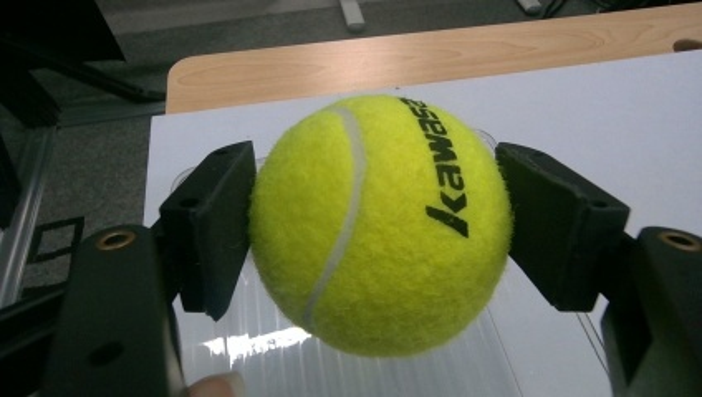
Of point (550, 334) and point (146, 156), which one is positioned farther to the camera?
point (146, 156)

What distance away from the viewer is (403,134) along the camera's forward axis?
65mm

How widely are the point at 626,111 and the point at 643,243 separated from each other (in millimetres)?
310

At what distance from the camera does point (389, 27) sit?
145.7 cm

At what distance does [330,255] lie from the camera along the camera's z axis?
63 millimetres

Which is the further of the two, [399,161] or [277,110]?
[277,110]

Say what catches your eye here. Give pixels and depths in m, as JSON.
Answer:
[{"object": "ball", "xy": [379, 224], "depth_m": 0.060}]

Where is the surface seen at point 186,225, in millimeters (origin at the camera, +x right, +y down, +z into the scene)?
(-32, 5, 70)

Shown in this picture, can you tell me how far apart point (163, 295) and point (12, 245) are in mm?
1191

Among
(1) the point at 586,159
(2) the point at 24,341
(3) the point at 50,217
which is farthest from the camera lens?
(3) the point at 50,217

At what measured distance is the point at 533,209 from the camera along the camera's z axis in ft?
0.283

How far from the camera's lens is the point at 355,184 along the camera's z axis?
0.061 m

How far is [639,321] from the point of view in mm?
65

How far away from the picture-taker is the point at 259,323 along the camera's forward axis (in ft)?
0.663

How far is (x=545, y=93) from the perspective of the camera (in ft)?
1.035

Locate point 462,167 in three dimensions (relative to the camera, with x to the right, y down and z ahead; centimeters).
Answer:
(2.0, -0.6, 6.5)

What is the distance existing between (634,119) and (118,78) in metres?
1.347

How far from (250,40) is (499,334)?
1.474m
